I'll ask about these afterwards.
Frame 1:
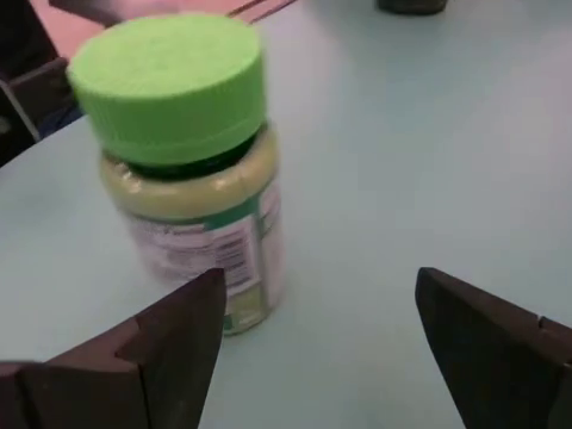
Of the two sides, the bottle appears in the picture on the left.
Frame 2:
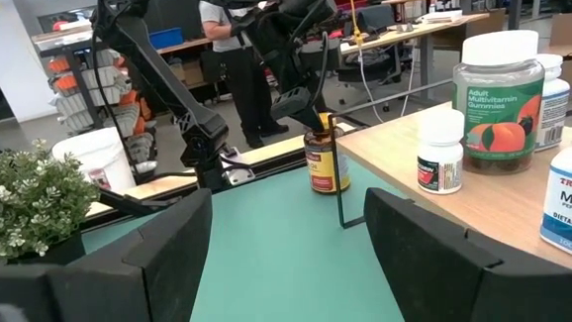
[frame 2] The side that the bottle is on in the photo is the right.
